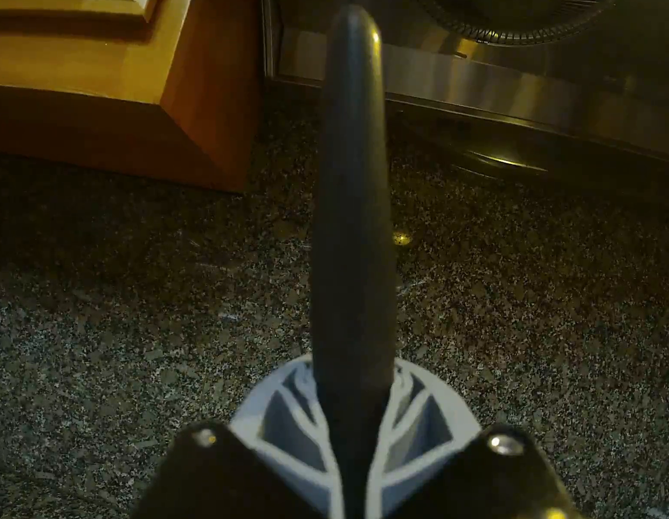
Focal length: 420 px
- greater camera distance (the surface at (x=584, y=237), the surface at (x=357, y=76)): the surface at (x=584, y=237)
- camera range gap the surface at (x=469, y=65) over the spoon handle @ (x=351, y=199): 0.40 metres
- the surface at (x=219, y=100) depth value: 0.41 metres
